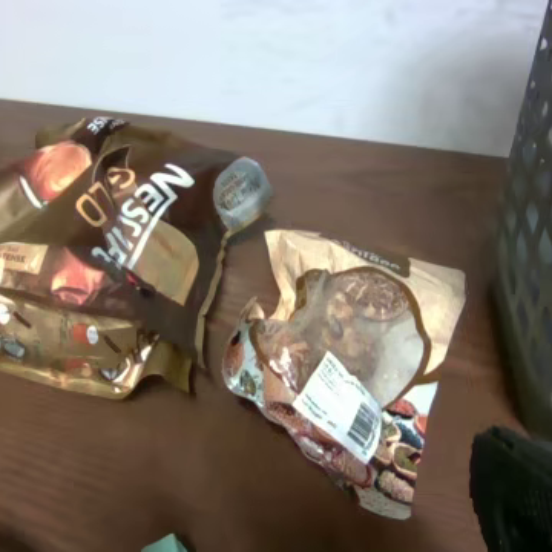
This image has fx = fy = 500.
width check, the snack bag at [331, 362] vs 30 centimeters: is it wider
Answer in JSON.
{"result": false}
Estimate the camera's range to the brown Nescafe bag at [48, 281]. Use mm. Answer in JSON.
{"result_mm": 270}
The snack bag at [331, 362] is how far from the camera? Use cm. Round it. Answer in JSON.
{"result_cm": 28}
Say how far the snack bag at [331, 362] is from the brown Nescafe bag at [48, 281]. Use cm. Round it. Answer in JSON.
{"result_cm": 16}
